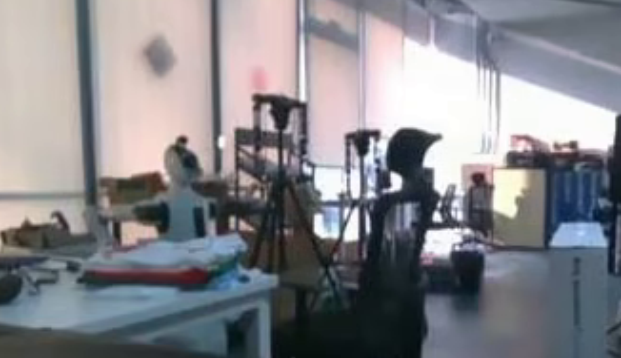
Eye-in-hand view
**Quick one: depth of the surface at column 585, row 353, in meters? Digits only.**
1.13

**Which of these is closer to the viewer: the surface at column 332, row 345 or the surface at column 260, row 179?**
surface at column 332, row 345

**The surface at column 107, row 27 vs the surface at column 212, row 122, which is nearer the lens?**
surface at column 107, row 27

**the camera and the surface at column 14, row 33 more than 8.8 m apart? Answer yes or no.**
No

